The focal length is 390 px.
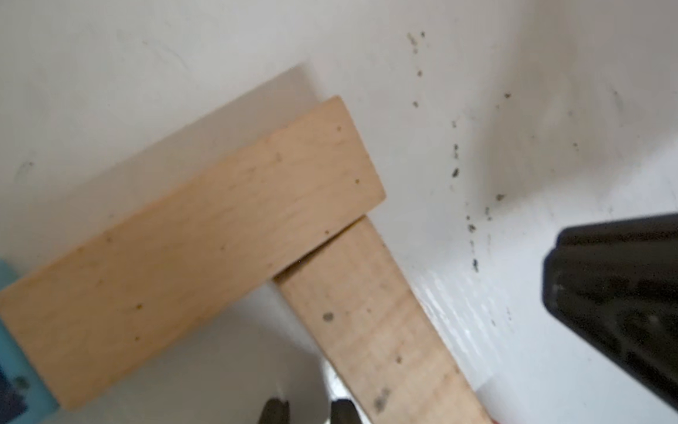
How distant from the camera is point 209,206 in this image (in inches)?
2.96

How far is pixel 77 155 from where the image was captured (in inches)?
2.87

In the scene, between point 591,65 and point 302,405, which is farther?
point 591,65

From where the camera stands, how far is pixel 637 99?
12.4 cm

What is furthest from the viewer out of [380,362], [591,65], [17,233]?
[591,65]

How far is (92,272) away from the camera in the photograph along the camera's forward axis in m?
0.068

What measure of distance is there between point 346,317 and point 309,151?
0.036m

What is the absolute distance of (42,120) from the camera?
0.230 ft

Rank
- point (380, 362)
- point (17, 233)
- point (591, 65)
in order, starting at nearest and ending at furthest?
point (17, 233), point (380, 362), point (591, 65)

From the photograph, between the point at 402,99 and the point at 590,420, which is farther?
the point at 590,420

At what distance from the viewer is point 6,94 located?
2.67 inches

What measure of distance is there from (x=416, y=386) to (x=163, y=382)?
2.26 inches

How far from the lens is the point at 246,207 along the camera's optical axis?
78 millimetres

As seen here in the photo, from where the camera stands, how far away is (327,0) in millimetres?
88

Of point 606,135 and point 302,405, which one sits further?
point 606,135

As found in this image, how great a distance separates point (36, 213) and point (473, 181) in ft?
0.326

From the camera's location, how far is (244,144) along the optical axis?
0.275ft

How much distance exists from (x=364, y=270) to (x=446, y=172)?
0.033m

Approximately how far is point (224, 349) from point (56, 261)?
0.038 m

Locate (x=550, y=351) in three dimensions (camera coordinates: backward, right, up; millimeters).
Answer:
(-120, 61, -38)

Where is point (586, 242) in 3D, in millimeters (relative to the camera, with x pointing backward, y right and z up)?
(-88, 52, -6)

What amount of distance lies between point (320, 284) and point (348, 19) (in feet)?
0.187

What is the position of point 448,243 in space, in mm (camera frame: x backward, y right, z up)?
(-105, 28, -7)
